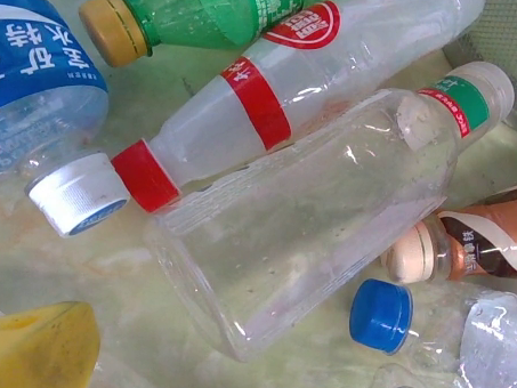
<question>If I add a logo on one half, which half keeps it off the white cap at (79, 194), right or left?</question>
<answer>Right.</answer>
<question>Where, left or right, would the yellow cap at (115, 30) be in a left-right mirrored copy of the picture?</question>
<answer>Right.</answer>
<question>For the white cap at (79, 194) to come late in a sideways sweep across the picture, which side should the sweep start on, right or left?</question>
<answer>Right.</answer>
